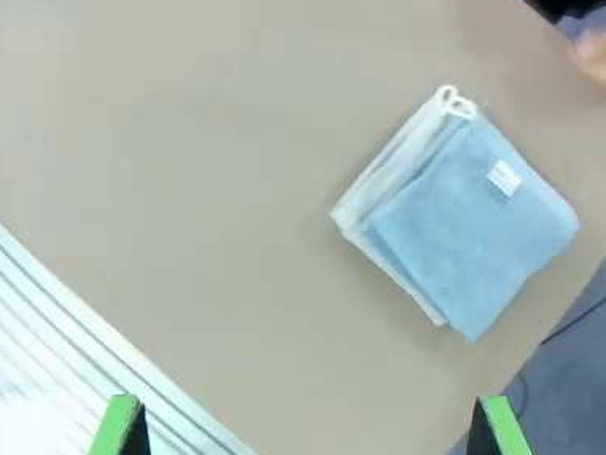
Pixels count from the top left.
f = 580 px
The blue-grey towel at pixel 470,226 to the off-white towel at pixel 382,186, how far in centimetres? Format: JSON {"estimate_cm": 9.9}
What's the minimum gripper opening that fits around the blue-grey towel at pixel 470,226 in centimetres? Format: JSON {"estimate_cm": 20.4}
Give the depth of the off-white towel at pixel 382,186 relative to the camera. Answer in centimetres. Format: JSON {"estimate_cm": 58.8}
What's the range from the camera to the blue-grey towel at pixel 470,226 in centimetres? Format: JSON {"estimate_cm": 57.7}
